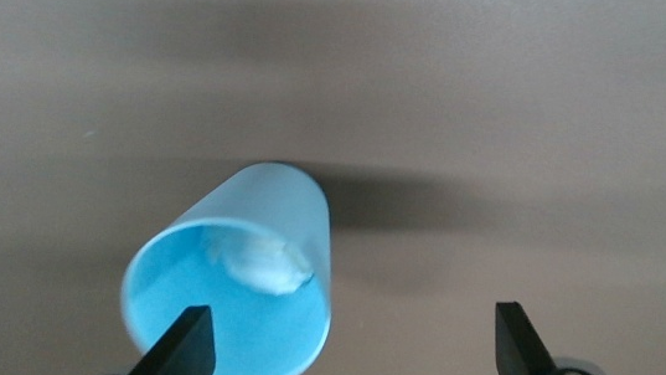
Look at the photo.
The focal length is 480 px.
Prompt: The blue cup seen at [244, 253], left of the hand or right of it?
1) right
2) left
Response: 2

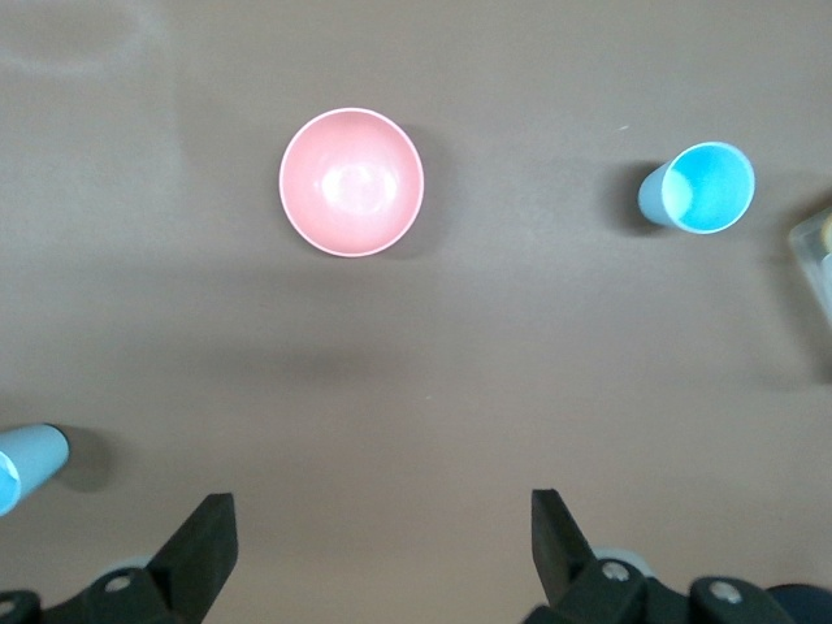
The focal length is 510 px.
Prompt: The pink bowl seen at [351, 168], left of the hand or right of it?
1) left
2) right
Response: 1

